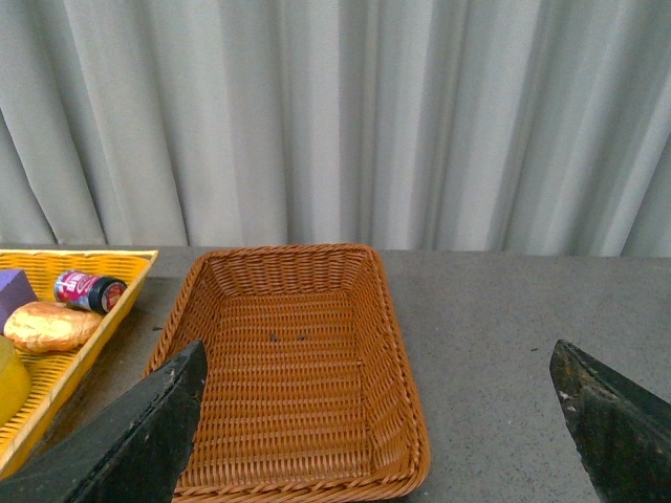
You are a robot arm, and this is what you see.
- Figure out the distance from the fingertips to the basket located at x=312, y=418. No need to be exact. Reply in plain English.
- Measured from the fingertips, the basket located at x=312, y=418 is 0.32 m away.
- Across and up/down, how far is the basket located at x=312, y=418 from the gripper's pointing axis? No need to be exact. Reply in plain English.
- Aligning the claw with the basket located at x=312, y=418 in gripper coordinates takes 0.03 m to the left and 0.26 m down.
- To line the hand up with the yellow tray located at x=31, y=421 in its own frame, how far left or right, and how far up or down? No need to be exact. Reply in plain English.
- Aligning the claw with the yellow tray located at x=31, y=421 in gripper coordinates takes 0.27 m to the left and 0.23 m down.
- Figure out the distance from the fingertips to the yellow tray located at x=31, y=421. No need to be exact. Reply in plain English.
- Measured from the fingertips, the yellow tray located at x=31, y=421 is 0.38 m away.
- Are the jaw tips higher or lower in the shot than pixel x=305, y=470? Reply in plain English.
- In the shot, the jaw tips appear higher than pixel x=305, y=470.
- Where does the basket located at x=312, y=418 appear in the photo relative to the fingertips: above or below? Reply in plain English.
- The basket located at x=312, y=418 appears below the fingertips in the photo.
